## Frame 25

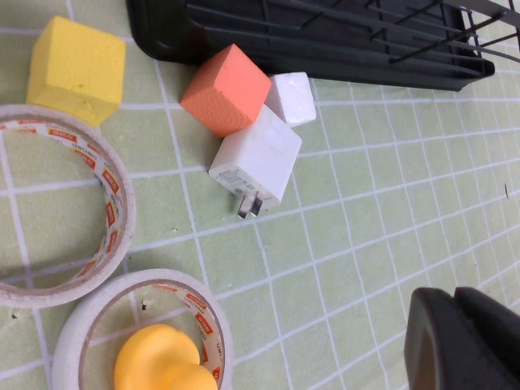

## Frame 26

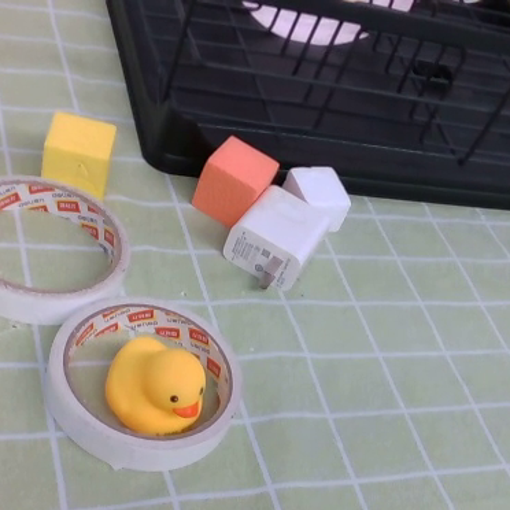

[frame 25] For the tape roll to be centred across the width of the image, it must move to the right.
